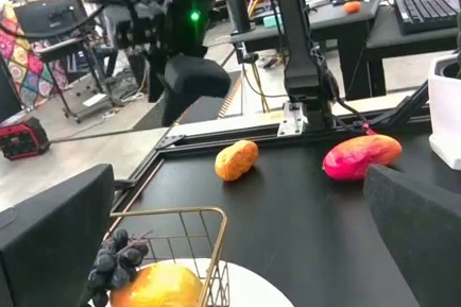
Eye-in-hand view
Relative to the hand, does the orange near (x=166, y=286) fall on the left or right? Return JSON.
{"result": "left"}

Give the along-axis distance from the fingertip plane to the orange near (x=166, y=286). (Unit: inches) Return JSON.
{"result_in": 7.1}

